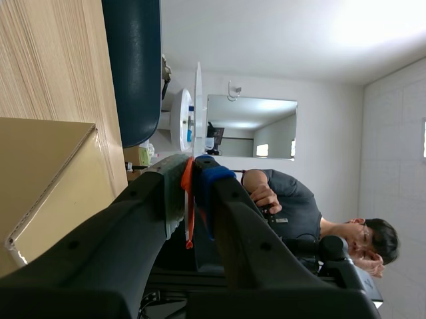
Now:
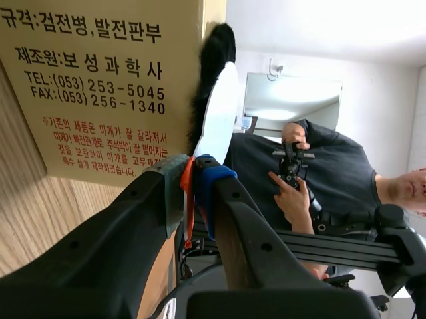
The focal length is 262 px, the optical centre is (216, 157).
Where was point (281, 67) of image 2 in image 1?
[239, 88]
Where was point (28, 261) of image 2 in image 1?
out of view
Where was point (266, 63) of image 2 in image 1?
[225, 85]
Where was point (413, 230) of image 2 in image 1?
[350, 261]
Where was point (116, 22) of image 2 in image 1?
out of view
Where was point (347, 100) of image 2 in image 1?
[302, 117]
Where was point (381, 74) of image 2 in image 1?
[331, 92]
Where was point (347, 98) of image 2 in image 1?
[302, 114]
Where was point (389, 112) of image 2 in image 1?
[340, 127]
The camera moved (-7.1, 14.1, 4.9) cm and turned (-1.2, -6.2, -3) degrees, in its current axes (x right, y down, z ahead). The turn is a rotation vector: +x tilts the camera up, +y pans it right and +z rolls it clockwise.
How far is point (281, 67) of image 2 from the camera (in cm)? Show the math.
Match in image 1: (239, 88)
Lens distortion: small
Without the rotation = (239, 88) rotated by (1.2, 6.2, 3) degrees = (272, 83)
Parallax in y = 83 - 67 = 16 px
Pixels from centre = 83 - 157 = -74 px
Depth = (focal length * move down - pixels from centre * move ahead) / parallax = (262 * 14.1 - (-74) * 4.9) / 16 = (3694.2 - (-362.6)) / 16 = 4056.8 / 16 = 253.6 cm
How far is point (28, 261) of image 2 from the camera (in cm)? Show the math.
Match in image 1: out of view, so can't triangulate
Estimated depth ~ 16.7 cm
